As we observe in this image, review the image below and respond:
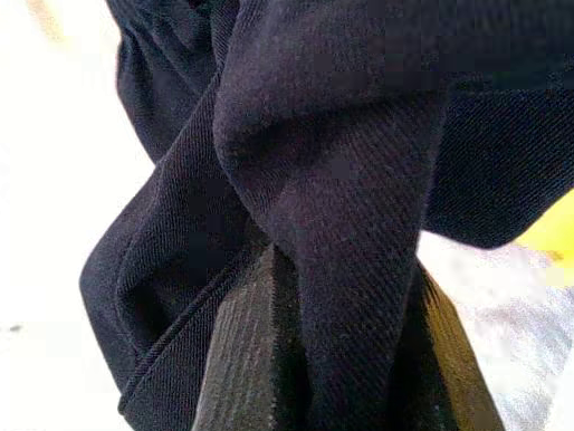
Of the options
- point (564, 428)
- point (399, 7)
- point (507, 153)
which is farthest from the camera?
point (564, 428)

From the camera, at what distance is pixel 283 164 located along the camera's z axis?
0.07 meters

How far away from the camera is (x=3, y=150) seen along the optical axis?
859 mm

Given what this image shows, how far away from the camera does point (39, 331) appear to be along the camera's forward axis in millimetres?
734

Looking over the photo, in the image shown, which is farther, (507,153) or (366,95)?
(507,153)

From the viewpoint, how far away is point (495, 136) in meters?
0.08

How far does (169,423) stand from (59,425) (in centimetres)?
71.1

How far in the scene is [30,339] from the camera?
0.73 meters

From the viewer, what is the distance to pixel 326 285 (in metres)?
0.06

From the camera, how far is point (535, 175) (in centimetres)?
8.5

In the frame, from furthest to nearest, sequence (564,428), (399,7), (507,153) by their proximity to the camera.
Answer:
(564,428), (507,153), (399,7)

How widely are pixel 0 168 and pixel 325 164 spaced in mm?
957

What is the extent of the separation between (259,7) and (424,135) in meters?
0.04

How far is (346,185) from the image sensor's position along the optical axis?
2.25 inches

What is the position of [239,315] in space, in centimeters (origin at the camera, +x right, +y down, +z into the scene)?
(-0.7, 1.4, 6.5)

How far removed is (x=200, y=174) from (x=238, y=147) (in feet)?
0.11

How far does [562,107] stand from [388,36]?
45 millimetres

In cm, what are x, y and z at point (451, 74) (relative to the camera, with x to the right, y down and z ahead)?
(2.0, -1.7, 5.3)

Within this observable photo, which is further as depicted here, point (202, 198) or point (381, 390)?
point (202, 198)

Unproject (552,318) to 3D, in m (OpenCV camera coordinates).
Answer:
(0.423, 0.164, 0.716)

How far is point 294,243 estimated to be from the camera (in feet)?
0.21

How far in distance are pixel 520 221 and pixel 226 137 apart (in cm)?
6.2

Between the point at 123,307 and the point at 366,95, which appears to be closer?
the point at 366,95
